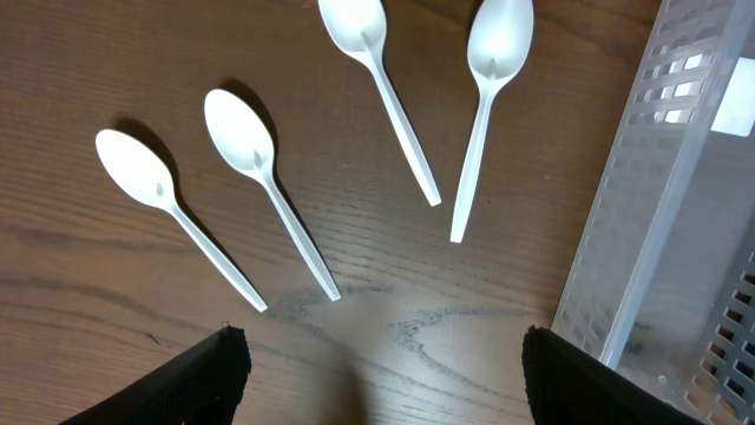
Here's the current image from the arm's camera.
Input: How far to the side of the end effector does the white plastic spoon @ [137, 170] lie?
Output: Best guess: 0.171 m left.
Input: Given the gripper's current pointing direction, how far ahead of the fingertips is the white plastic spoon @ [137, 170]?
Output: I'd say 0.183 m.
